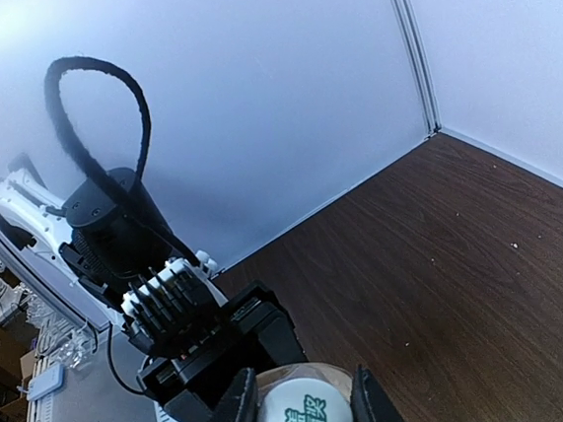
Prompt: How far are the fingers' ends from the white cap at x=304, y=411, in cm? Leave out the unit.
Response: 1.8

